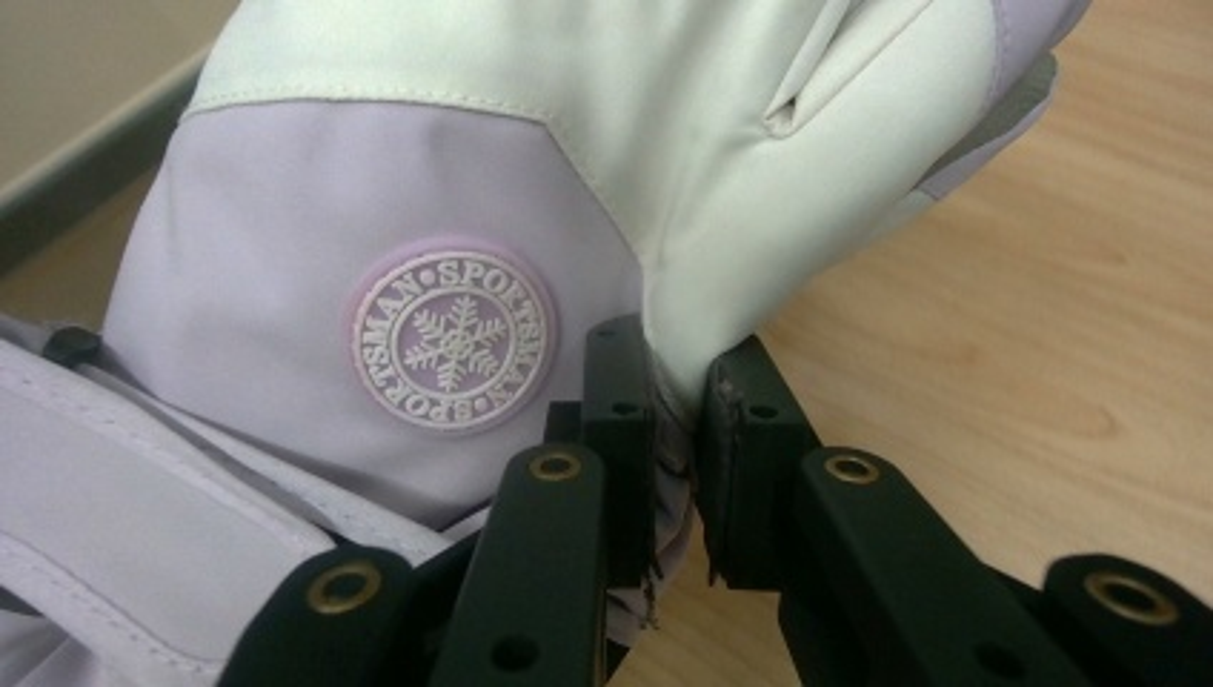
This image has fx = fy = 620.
The width of the round snowflake badge is one inch.
